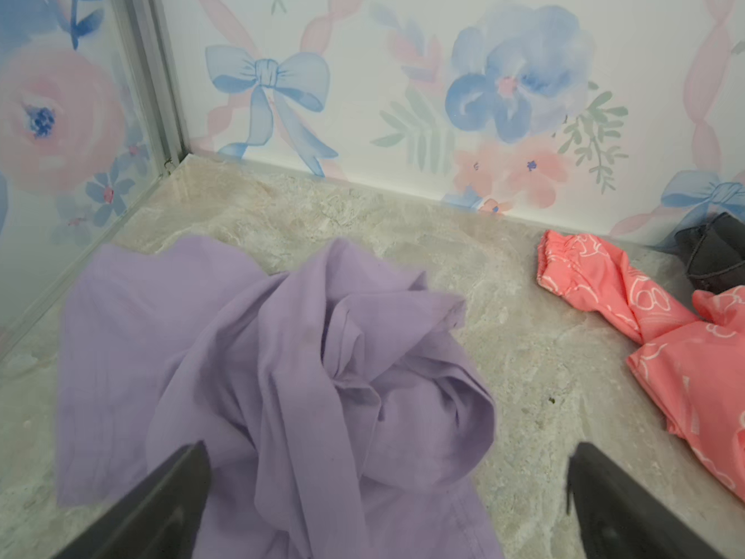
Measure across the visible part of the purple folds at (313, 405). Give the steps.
Physical span ≈ 29.0 cm
Edge pixels: (57, 405), (494, 405)
Apparent span = 494 − 57 = 437 px
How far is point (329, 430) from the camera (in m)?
0.199
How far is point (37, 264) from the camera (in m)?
0.343
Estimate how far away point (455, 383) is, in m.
0.251
